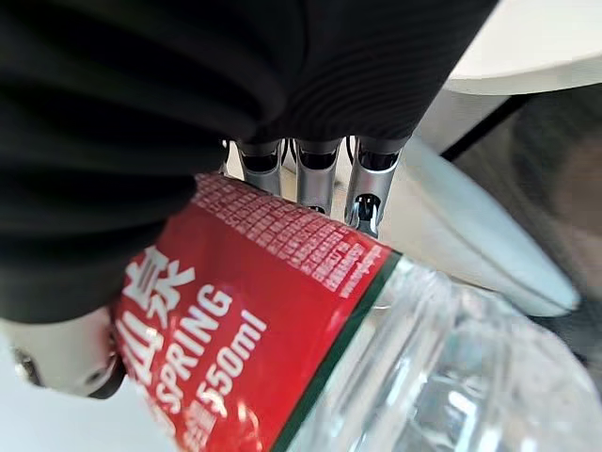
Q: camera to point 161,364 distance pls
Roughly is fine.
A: Estimated at 7 centimetres.
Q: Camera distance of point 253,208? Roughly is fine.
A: About 8 centimetres.
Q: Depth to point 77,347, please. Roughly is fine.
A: 7 centimetres or so.
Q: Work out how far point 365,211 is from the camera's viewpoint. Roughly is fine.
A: Roughly 14 centimetres.
